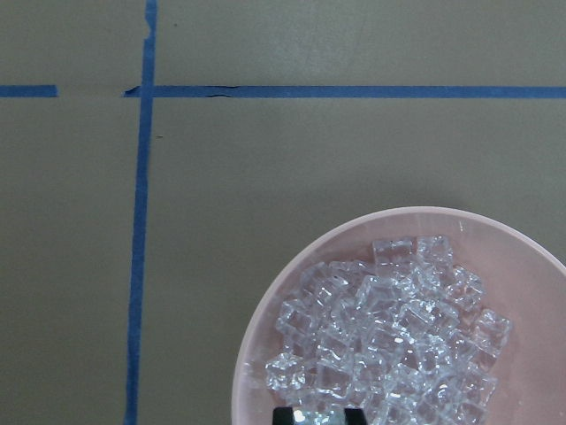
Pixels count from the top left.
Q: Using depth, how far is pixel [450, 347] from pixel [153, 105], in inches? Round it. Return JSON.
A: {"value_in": 11}
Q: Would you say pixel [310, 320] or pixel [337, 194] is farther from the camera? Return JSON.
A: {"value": "pixel [337, 194]"}
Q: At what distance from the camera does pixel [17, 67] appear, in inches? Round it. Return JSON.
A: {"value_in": 13}
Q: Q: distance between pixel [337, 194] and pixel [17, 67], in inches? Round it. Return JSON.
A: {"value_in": 11}
